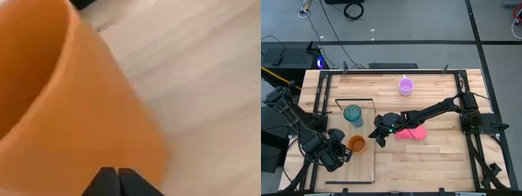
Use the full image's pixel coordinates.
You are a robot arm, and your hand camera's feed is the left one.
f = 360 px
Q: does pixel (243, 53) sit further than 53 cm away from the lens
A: No
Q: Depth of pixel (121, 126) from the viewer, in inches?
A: Looks like 6 in.
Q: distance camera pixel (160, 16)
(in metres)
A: Depth: 0.27 m.
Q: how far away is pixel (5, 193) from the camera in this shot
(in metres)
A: Around 0.14 m.
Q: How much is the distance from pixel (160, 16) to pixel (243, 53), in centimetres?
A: Somewhere around 8 cm.
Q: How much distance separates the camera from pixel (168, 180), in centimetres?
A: Approximately 19 cm.
